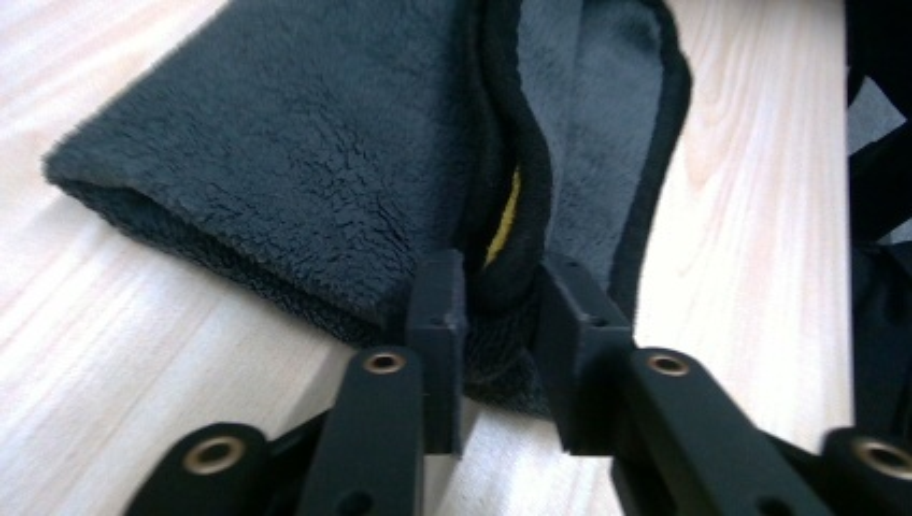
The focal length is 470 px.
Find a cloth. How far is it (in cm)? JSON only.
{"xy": [308, 155], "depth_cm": 12.6}
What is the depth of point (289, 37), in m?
0.138
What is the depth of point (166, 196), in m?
0.106
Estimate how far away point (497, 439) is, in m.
0.122
